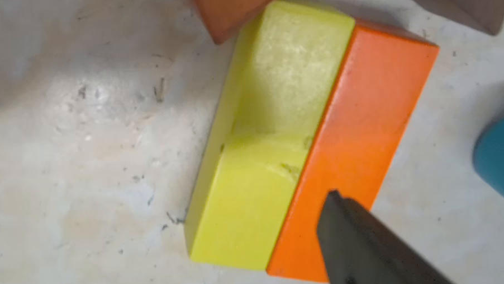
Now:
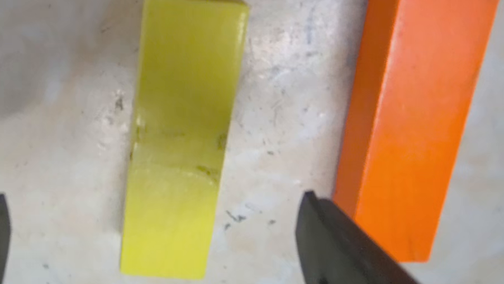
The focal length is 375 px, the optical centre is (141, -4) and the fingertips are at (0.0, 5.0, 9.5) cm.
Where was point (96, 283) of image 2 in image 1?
[28, 266]
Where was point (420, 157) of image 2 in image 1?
[347, 187]
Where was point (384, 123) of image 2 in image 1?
[322, 151]
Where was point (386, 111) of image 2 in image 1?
[326, 140]
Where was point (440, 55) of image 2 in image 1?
[380, 97]
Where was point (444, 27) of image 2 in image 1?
[387, 73]
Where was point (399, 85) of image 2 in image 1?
[340, 118]
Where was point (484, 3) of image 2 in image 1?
[423, 58]
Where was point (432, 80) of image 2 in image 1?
[369, 119]
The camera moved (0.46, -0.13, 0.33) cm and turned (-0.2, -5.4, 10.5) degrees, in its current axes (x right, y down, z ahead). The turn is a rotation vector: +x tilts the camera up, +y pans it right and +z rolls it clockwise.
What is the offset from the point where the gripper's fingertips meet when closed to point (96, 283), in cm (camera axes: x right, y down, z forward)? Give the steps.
In image 1: (28, 266)
Lens distortion: small, but non-square pixels can throw off triangulation
Depth ≈ 13.8 cm
Right of the camera ≈ -1.7 cm
Down from the camera ≈ 9.8 cm
Offset = (right, down, depth) - fingertips = (-1.7, 9.8, 13.8) - (0.0, 5.0, 9.5) = (-1.7, 4.8, 4.3) cm
Would the fingertips close on that exact spot? no
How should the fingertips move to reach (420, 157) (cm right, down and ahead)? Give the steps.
In image 1: (347, 187)
Lens distortion: small, but non-square pixels can throw off triangulation
Depth ≈ 11.1 cm
Right of the camera ≈ 8.2 cm
Down from the camera ≈ 4.4 cm
Offset = (right, down, depth) - fingertips = (8.2, 4.4, 11.1) - (0.0, 5.0, 9.5) = (8.2, -0.6, 1.6) cm
Would the fingertips close on that exact spot? no
